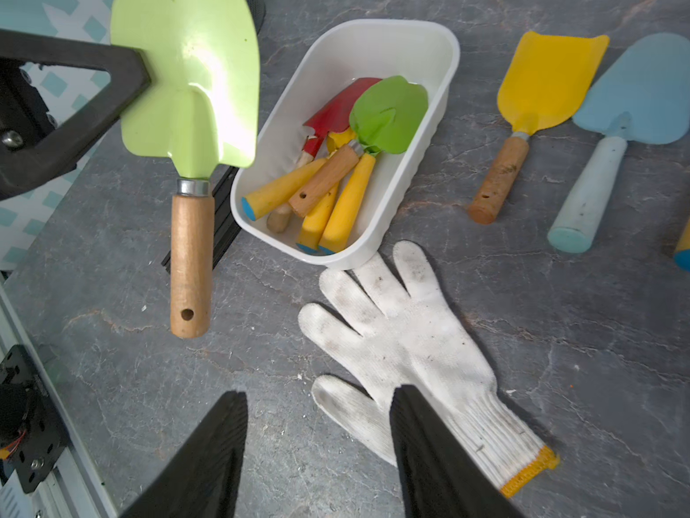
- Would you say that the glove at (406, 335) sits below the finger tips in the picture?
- No.
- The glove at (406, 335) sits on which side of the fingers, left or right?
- Looks like right.
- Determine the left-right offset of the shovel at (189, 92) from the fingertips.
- Best guess: 6.9 cm left.
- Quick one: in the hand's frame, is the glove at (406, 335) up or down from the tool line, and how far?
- The gripper should go 9.6 cm down.
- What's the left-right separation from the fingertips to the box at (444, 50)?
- 11.8 cm right.
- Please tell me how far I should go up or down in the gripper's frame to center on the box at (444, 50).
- Move 11.4 cm up.
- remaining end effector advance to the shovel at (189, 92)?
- 10.9 cm from the fingertips.
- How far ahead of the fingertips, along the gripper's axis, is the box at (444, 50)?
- 27.0 cm in the pointing direction.
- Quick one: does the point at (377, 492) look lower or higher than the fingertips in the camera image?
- The point at (377, 492) is lower in the camera image.
